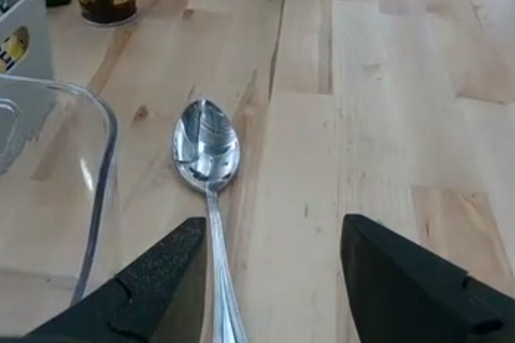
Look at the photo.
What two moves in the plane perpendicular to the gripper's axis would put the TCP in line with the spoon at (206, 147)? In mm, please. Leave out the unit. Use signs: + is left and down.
+25, +35
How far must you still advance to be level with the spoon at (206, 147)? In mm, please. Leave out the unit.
159
